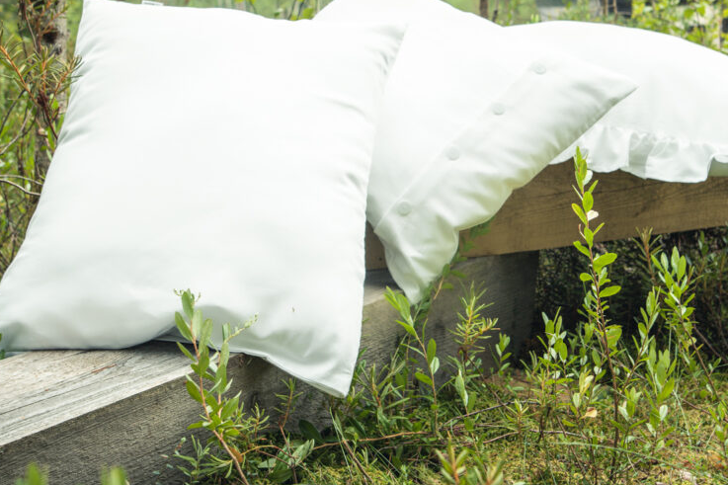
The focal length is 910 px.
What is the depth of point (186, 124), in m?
1.225
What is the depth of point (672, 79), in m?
1.575
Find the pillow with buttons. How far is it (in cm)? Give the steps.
Position in the image: (460, 121)
Edge pixels: (406, 294), (494, 24)
Apparent span = sqrt((494 - 406)**2 + (294 - 24)**2) = 284 px
Real span ~ 43.9 cm
Depth = focal length * real span / apparent span = 910 * 43.9 / 284 = 140.7 cm
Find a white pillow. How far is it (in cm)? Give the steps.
Position in the image: (205, 187)
Edge pixels: (7, 350), (390, 23)
Apparent span = sqrt((390 - 7)**2 + (350 - 23)**2) = 504 px
Real span ~ 67.1 cm
Depth = focal length * real span / apparent span = 910 * 67.1 / 504 = 121.2 cm
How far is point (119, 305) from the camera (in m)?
1.156
